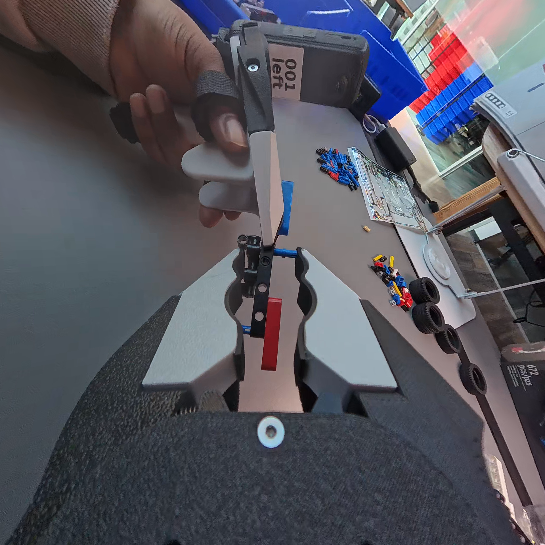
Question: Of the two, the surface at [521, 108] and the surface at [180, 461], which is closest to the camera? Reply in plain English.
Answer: Of the surface at [521, 108] and the surface at [180, 461], the camera is closer to the surface at [180, 461].

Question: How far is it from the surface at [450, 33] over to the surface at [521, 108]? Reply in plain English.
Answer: From the surface at [450, 33] to the surface at [521, 108] it is 555.7 cm.

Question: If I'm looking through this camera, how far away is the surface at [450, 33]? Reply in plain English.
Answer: The camera is separated from the surface at [450, 33] by 367.9 cm.

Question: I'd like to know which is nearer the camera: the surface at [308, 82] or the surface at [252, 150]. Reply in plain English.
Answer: In this photo, of the surface at [308, 82] and the surface at [252, 150], the one closer to the camera is the surface at [252, 150].

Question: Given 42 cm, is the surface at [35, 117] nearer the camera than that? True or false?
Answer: True.

